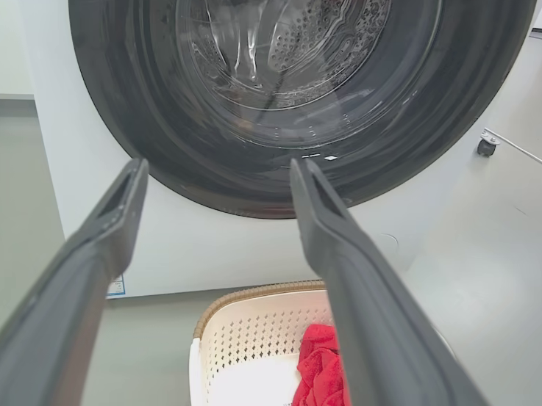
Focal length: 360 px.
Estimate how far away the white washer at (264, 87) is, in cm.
43.6
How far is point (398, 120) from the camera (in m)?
0.472
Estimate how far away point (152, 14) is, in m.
0.364
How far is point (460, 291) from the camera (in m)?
0.730
